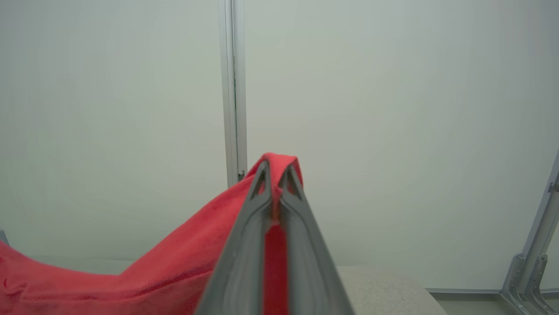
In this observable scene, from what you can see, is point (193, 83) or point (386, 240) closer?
point (193, 83)

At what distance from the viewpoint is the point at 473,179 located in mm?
663

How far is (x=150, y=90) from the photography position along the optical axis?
64.7 cm

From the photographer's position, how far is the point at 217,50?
24.13 inches

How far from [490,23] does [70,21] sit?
1212 millimetres

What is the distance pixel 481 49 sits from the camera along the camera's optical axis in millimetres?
571

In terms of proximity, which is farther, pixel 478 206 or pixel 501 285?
pixel 501 285

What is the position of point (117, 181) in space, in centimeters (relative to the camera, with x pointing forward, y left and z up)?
(72.3, 55.8, -9.3)

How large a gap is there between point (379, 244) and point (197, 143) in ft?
2.317

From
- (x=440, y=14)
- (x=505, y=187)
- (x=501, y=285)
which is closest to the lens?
(x=440, y=14)

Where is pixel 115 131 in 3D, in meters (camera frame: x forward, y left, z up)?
(0.682, 0.532, 0.073)

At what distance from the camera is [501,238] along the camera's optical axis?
70.7cm

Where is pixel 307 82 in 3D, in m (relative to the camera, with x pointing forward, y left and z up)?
(0.621, -0.082, 0.210)

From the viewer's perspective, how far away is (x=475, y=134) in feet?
2.066

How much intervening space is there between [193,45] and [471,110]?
2.746 feet

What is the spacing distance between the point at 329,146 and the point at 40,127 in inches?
38.28

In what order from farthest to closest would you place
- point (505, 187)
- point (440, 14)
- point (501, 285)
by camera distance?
point (501, 285)
point (505, 187)
point (440, 14)

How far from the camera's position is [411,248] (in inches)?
28.89

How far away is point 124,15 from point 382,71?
76.0 centimetres

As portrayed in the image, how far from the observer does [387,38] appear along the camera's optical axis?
0.581 metres

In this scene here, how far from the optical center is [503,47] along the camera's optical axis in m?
0.565

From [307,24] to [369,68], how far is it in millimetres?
212

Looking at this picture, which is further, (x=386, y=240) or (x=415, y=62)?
(x=386, y=240)
